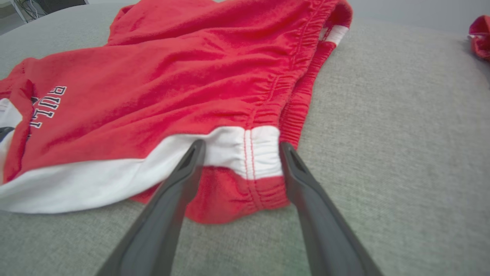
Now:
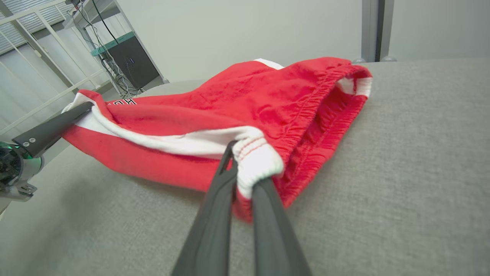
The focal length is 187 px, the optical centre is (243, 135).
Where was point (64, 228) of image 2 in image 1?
out of view
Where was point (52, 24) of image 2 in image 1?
out of view
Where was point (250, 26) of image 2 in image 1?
out of view
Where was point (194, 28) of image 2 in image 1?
out of view
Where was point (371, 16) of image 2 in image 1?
out of view
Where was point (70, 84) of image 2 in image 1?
out of view
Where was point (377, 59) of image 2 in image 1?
hidden
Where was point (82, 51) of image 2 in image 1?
out of view
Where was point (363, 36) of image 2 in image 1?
out of view
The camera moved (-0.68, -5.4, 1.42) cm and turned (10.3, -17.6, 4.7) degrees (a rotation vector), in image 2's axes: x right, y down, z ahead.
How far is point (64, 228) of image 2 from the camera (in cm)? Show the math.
Same point in image 1: out of view, so can't triangulate
Estimated depth: about 20.6 cm
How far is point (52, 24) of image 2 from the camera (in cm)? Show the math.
Same point in image 1: out of view, so can't triangulate
Estimated depth: about 200.7 cm
